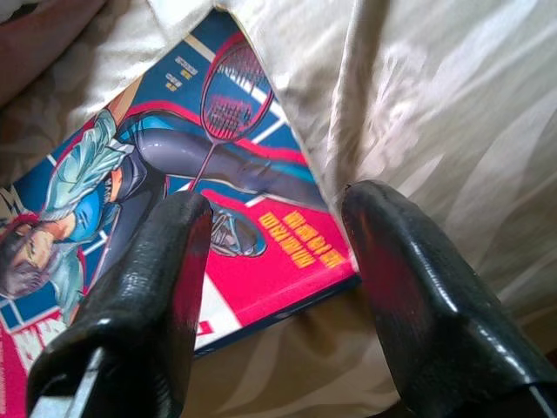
(1) Distance of the spot at (211, 293) from the lens?
Solution: The depth is 13.1 cm.
(2) Distance of the spot at (441, 238) from the lens?
Solution: The depth is 6.8 cm.
(3) Distance of the spot at (107, 153) from the lens?
Solution: The depth is 18.0 cm.
(4) Distance of the spot at (3, 69) from the lens?
Solution: The depth is 23.3 cm.
(5) Distance of the spot at (387, 30) from the lens?
Solution: The depth is 14.3 cm.
